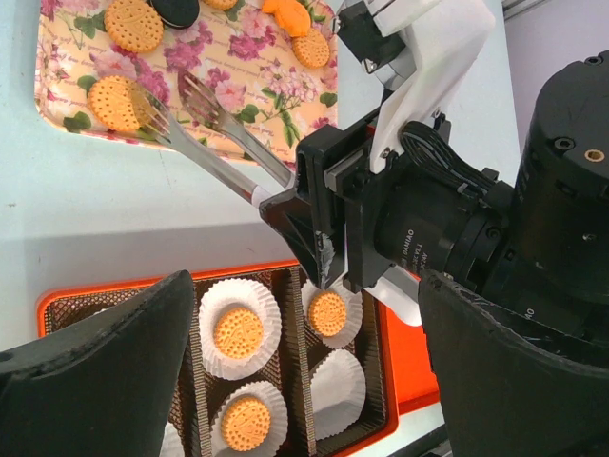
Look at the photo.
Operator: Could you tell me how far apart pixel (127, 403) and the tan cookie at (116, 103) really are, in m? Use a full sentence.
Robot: Going straight from pixel (127, 403) to the tan cookie at (116, 103) covers 0.319 metres.
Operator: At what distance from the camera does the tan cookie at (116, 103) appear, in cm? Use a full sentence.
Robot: From the lens, the tan cookie at (116, 103) is about 35.1 centimetres away.
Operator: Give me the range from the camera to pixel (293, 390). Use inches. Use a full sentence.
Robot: The z-distance from the camera to pixel (293, 390) is 16.1 inches.
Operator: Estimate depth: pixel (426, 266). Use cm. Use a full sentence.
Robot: The distance between the lens and pixel (426, 266) is 18.3 centimetres.
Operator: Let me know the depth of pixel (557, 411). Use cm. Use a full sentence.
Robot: In this image, the depth of pixel (557, 411) is roughly 6.5 centimetres.
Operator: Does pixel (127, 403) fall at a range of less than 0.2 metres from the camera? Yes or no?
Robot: Yes
